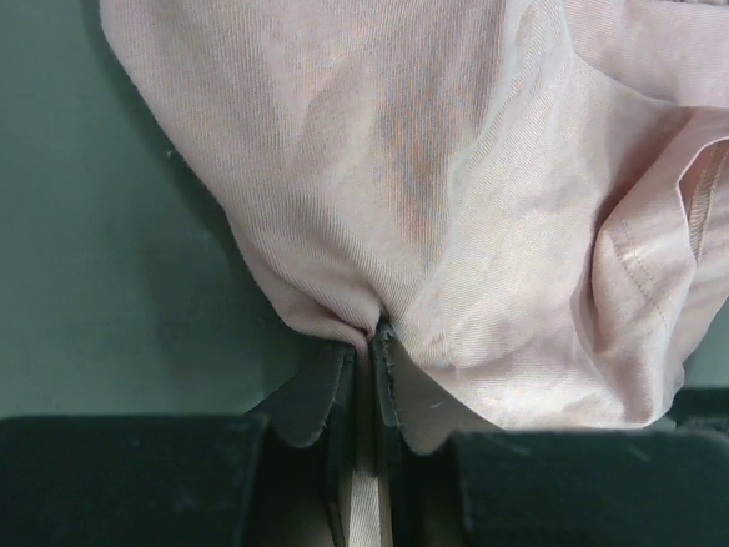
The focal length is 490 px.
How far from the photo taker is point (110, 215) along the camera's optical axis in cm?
10.2

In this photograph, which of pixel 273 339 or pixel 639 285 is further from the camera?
pixel 639 285

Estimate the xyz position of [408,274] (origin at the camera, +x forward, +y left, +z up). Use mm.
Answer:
(129, -12, 0)

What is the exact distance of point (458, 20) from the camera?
0.130 metres

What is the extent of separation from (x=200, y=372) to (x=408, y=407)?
0.062 meters

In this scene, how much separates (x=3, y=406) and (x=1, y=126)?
5.6 centimetres

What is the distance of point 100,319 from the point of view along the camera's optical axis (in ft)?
0.346

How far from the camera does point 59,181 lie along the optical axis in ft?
0.312

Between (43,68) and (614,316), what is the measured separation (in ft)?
0.679

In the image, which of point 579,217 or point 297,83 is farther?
point 579,217

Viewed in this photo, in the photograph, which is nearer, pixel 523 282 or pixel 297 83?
pixel 297 83

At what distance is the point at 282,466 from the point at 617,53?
0.195m

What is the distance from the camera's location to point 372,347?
122mm

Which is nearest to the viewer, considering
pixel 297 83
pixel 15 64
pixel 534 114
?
pixel 15 64

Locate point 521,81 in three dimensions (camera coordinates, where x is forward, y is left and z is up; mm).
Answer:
(147, -48, 58)

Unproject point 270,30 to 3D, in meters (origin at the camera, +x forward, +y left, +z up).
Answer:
(0.103, 0.020, 0.052)

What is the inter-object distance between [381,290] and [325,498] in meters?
0.067

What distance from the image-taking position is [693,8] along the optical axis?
0.189m

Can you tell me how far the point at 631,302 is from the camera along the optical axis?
0.660ft

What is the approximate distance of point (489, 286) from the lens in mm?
161

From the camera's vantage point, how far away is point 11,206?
0.092 metres

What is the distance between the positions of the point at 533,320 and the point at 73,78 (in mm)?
157

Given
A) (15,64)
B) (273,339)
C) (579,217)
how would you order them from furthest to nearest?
(579,217), (273,339), (15,64)
